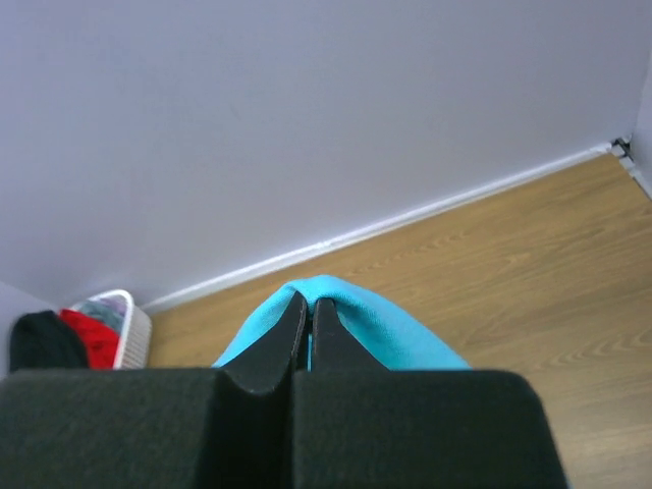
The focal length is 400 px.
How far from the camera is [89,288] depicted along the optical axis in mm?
866

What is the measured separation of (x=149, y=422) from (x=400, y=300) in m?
0.646

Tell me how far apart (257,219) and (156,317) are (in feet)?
1.211

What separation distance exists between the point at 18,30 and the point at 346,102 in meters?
0.392

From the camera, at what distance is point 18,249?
74.4cm

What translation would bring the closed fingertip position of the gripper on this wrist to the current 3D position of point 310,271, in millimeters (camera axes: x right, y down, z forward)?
(-30, 28, 625)

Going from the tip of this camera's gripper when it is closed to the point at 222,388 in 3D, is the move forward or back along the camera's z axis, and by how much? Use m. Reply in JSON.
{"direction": "back", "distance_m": 0.110}

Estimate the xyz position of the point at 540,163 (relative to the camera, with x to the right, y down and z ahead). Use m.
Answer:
(0.358, -0.141, 0.672)

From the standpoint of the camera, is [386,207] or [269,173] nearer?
[269,173]

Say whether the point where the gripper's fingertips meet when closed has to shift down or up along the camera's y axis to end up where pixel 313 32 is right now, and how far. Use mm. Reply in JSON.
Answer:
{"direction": "up", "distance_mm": 276}

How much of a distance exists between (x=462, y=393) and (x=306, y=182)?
2.133ft

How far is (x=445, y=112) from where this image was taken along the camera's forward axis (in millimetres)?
581

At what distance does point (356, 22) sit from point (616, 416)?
0.554m

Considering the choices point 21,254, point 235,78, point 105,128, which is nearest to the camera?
point 235,78

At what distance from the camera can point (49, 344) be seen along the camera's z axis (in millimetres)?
758

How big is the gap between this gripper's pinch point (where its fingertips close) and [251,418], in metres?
0.102

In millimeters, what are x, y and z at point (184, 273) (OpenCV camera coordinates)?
(-306, 57, 848)

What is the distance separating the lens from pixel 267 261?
2.714 feet

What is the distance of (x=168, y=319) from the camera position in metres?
0.875

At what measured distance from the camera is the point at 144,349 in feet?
2.718

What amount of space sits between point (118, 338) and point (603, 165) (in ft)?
3.058

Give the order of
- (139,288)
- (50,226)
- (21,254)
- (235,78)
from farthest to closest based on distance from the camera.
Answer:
(139,288) → (21,254) → (50,226) → (235,78)

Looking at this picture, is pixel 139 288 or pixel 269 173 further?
pixel 139 288

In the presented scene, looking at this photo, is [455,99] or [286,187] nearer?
[455,99]

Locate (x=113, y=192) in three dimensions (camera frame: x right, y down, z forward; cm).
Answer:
(-35.2, -8.9, 64.9)

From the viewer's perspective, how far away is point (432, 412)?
32 millimetres

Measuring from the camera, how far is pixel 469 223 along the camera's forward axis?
67.9 cm
